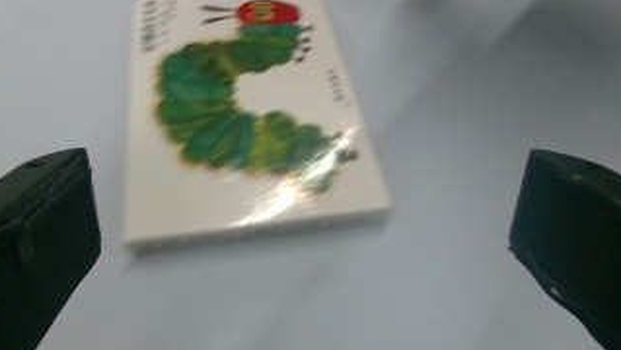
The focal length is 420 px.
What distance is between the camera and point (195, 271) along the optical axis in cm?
19.9

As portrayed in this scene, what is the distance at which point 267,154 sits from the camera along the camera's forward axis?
21.8 centimetres

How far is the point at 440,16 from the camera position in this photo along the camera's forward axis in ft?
1.01

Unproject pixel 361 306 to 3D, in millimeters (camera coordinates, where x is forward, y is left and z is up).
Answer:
(199, -23, -61)

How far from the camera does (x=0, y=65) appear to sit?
0.825 ft

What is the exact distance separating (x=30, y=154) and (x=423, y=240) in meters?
0.22

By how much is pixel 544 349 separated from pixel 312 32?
0.699 feet

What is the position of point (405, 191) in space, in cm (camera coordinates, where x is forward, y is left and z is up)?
(23.2, -5.1, -0.9)

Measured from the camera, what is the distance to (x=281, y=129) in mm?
227

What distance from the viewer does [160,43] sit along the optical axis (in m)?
0.26

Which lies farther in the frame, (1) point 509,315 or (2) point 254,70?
(2) point 254,70

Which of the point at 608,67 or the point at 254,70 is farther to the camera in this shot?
the point at 608,67

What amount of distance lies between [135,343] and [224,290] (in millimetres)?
45

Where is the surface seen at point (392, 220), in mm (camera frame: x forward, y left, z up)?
(223, -42, -24)

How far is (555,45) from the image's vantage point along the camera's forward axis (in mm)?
301

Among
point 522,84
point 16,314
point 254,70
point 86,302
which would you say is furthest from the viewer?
point 522,84

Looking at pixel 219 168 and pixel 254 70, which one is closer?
pixel 219 168

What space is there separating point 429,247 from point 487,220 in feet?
0.12

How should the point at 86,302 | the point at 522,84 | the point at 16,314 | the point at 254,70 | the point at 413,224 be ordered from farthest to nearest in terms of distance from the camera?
1. the point at 522,84
2. the point at 254,70
3. the point at 413,224
4. the point at 86,302
5. the point at 16,314

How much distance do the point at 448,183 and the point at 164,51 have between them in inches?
7.22

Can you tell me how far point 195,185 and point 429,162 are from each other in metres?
0.13

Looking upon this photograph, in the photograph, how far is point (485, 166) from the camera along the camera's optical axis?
0.24 m

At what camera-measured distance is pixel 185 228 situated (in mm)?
193
